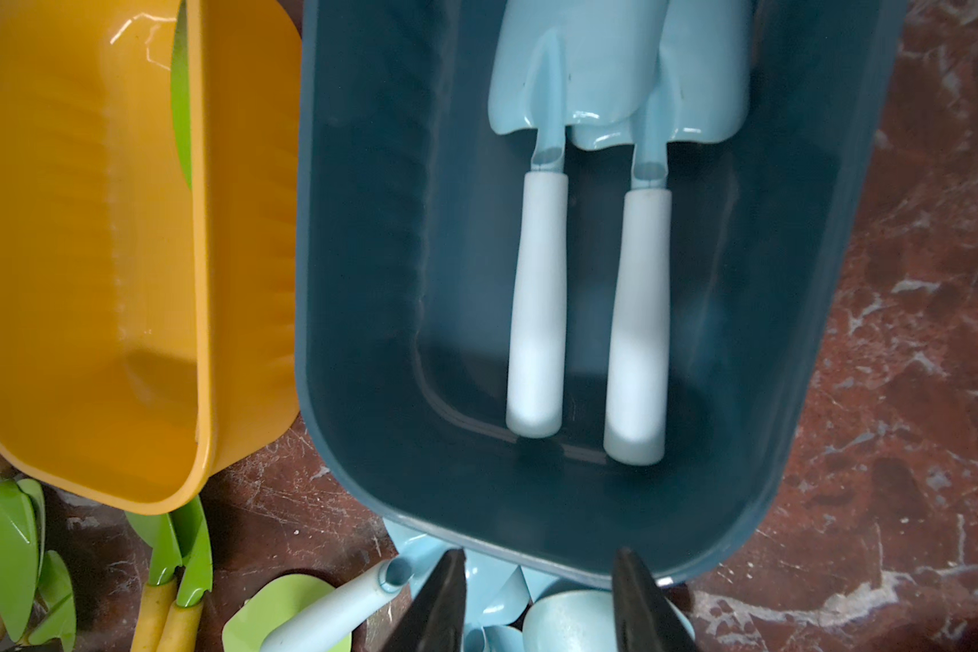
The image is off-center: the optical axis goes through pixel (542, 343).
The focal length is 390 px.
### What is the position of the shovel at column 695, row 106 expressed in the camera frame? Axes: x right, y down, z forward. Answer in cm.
(5.6, -7.9, 13.6)

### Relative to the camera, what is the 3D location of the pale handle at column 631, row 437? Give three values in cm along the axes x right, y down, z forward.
(3.8, 3.5, 15.7)

